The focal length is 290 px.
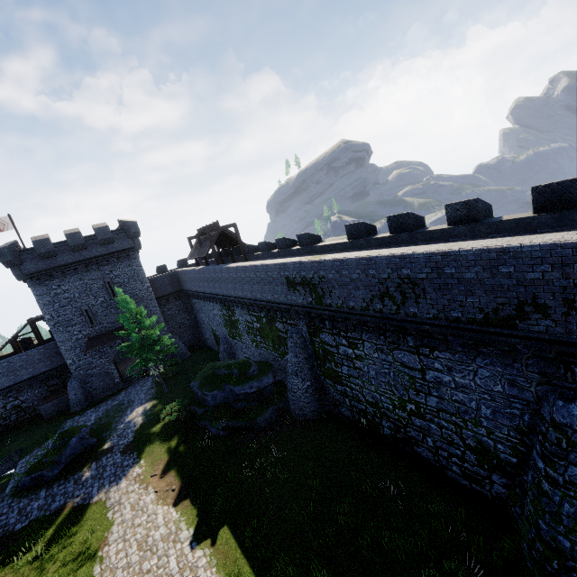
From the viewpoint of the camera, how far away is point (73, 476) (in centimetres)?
1914

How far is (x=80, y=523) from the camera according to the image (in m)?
15.6

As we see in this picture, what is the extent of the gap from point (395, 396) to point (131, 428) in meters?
20.7

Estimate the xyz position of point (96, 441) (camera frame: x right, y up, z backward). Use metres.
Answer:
(-14.55, -11.55, -21.81)

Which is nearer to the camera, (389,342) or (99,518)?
(389,342)

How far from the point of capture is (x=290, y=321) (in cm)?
1903

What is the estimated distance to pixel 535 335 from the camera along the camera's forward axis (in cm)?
776

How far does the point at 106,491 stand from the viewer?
17172mm

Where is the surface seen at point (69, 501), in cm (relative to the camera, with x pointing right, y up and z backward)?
(-1301, -1269, -1717)

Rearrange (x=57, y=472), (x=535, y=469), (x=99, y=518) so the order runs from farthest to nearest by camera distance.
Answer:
(x=57, y=472) > (x=99, y=518) > (x=535, y=469)

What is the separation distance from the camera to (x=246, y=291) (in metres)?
21.7

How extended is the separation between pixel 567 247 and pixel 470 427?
25.1 feet

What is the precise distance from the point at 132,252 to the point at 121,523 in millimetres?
25236

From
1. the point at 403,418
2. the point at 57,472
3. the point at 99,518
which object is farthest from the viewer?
the point at 57,472

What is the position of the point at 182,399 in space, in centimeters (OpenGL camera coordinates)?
(-848, -891, -2309)

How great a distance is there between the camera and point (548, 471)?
8172 mm

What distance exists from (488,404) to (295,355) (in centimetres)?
1068

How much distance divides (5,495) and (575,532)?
2907 cm

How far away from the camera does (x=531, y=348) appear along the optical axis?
333 inches

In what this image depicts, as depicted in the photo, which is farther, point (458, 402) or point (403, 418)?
point (403, 418)

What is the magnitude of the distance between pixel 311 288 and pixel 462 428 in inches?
344

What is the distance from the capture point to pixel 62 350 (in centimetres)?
2902

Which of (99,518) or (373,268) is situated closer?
(373,268)
